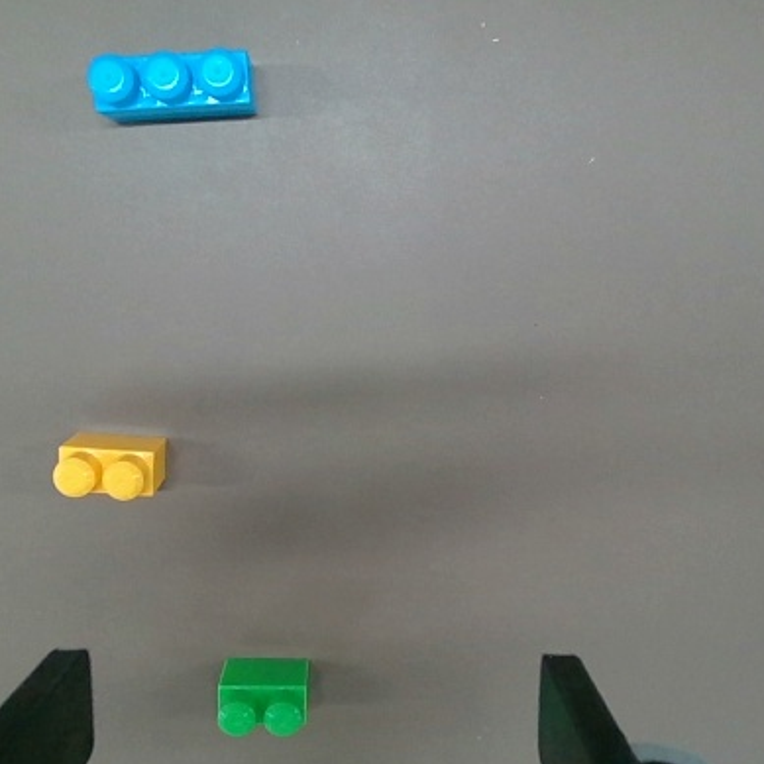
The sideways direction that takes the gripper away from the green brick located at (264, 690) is right.
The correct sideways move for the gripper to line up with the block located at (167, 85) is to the left.
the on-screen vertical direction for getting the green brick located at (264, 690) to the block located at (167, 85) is up
